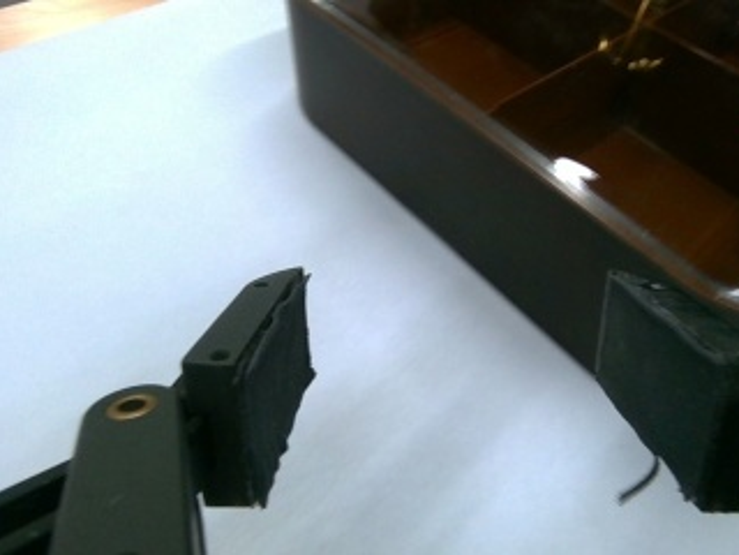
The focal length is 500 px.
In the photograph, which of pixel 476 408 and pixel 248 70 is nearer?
pixel 476 408

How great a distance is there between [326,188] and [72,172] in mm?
114

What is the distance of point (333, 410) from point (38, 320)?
11.4cm

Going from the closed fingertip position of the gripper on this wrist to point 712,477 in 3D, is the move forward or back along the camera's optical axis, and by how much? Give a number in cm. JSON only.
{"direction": "back", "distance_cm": 4.6}

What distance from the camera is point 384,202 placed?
0.226 m

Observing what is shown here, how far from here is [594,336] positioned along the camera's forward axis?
16.6 centimetres

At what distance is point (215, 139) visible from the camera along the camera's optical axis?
24.8cm

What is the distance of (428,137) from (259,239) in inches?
3.21

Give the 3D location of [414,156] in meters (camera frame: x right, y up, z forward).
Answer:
(0.018, 0.048, 0.198)

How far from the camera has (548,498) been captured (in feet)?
0.510

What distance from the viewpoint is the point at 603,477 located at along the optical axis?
158 mm

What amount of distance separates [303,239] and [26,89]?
0.175m

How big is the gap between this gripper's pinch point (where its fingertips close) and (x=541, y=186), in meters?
0.062

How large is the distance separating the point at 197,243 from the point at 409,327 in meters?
0.094

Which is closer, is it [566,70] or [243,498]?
[243,498]

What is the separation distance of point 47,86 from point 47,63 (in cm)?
2.2

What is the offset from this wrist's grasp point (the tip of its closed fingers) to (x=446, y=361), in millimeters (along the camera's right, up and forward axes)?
(9, -23, 70)

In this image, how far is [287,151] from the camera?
244 mm

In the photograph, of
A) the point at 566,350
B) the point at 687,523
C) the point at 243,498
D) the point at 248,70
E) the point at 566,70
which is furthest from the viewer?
the point at 248,70

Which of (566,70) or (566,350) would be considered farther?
(566,70)

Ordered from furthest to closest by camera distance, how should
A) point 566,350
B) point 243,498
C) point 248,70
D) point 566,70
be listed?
point 248,70 > point 566,70 > point 566,350 > point 243,498

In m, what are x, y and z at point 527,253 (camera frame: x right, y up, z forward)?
(0.056, 0.009, 0.172)

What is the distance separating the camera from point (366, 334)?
0.189 metres

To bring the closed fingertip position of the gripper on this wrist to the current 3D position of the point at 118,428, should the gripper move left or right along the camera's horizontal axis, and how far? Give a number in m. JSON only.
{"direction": "left", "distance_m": 0.050}

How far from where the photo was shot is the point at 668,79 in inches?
8.78

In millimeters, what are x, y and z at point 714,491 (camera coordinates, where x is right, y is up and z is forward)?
(48, -30, 66)

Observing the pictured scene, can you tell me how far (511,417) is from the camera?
170mm
